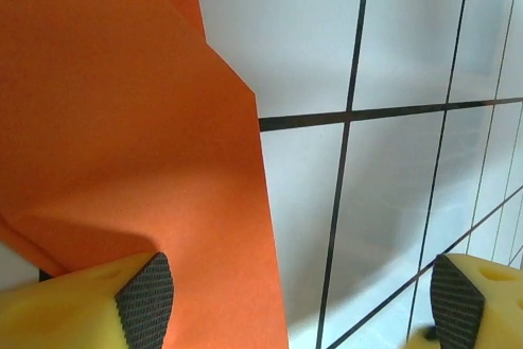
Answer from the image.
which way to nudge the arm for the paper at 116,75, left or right Left.
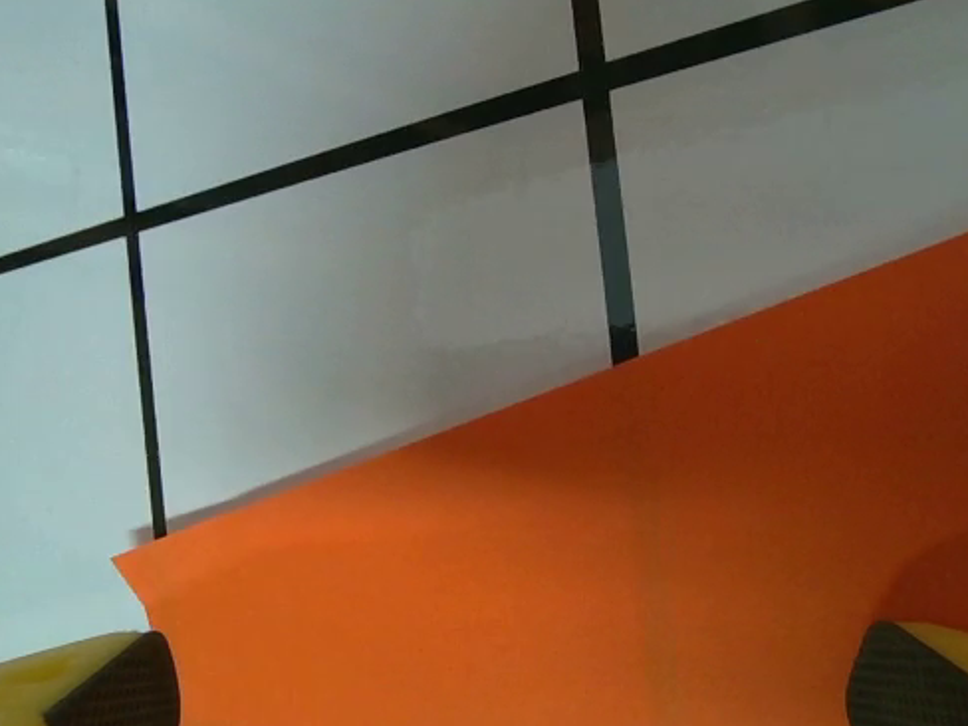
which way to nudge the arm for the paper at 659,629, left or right Right.
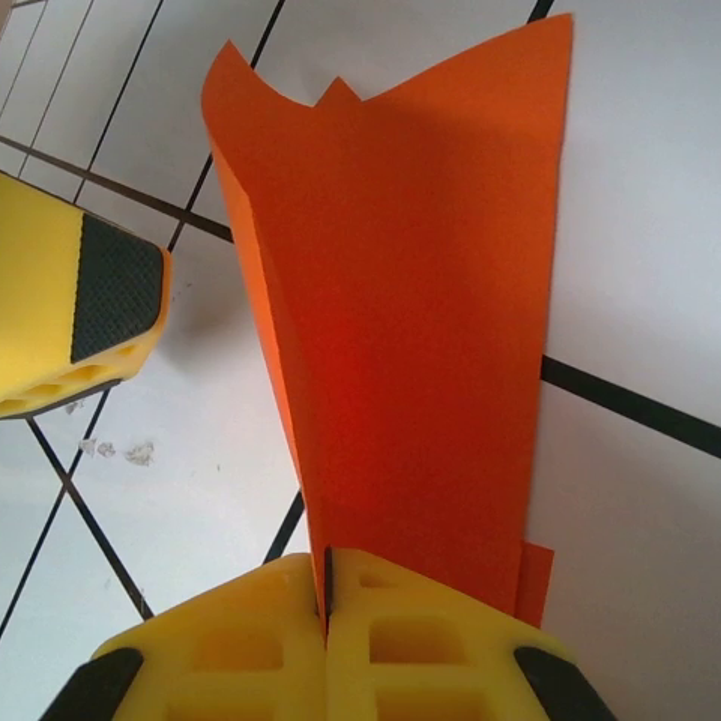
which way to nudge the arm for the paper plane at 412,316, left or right Right.
